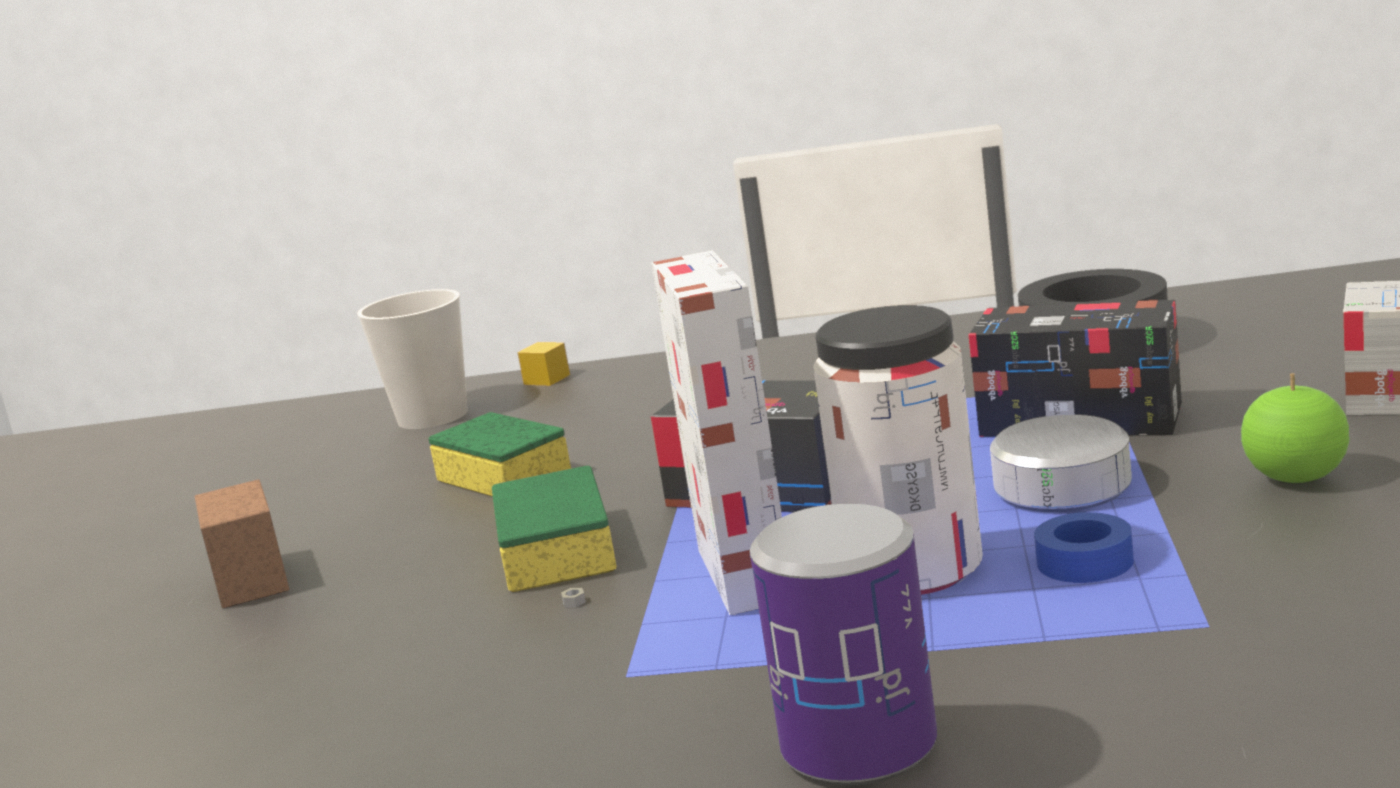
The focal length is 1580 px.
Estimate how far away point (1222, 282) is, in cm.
138.0
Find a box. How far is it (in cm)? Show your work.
Location: (241, 543)
Opposite edges: (207, 552), (275, 535)
Size in the image = √((275 − 207)² + (552 − 535)²) = 70 px
True size ≈ 4.3 cm
Depth = focal length × true size ÷ size in the image = 1580 × 4.3 ÷ 70 = 97.1 cm
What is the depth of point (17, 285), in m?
3.972
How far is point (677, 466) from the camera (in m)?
1.058
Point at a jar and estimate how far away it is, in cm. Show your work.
Location: (902, 430)
Opposite edges: (826, 459), (970, 443)
Size in the image = √((970 − 826)² + (459 − 443)²) = 145 px
True size ≈ 8.0 cm
Depth = focal length × true size ÷ size in the image = 1580 × 8.0 ÷ 145 = 87.2 cm
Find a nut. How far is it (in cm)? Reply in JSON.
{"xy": [573, 597], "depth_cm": 94.1}
